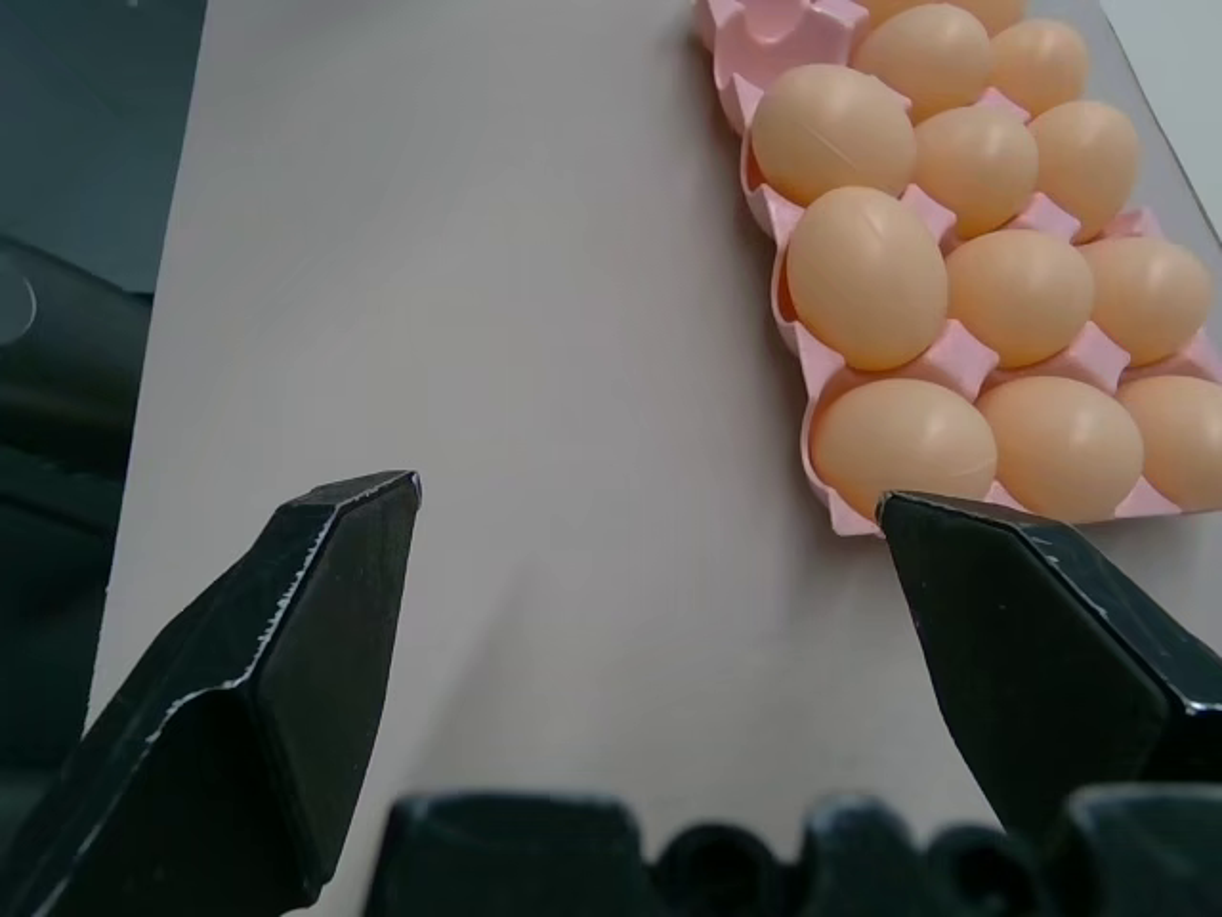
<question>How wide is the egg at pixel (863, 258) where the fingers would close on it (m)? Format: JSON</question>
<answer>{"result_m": 0.048}</answer>
